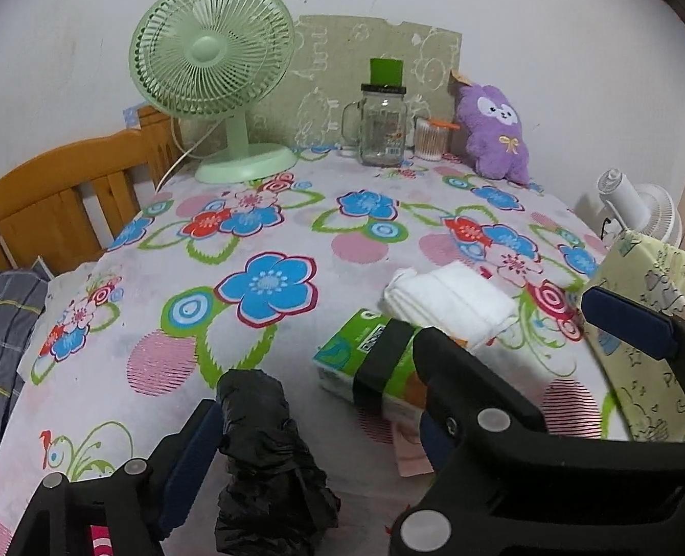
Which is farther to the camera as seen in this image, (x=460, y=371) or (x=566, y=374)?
(x=566, y=374)

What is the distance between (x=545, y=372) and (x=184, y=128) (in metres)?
0.685

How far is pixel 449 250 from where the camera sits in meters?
0.299

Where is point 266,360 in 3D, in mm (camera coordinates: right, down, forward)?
(-48, 52, 191)

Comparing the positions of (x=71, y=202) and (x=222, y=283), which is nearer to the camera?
(x=222, y=283)

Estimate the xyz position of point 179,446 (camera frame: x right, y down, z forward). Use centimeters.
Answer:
(-4.6, 4.7, 7.1)

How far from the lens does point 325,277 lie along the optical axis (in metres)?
0.258

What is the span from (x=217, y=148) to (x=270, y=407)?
23.02 inches

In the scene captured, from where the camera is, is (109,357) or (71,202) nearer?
(109,357)

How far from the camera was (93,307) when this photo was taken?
224mm

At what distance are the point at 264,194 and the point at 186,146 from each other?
1.020 ft

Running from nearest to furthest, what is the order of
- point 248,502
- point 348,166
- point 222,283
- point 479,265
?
point 248,502, point 222,283, point 479,265, point 348,166

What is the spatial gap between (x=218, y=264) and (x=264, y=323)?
0.093 meters

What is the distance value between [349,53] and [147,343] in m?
0.580

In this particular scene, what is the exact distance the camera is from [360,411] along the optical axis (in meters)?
0.165

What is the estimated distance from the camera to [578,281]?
0.913 ft

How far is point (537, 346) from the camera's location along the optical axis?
20.6cm

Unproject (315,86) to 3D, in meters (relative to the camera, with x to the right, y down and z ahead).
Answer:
(-0.043, -0.372, 0.523)

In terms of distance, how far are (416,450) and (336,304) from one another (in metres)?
0.124

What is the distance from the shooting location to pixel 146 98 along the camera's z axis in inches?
12.40

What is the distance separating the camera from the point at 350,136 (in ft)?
1.905

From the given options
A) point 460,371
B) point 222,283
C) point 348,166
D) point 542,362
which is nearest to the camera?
point 460,371

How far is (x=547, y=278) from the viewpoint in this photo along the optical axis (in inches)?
10.84
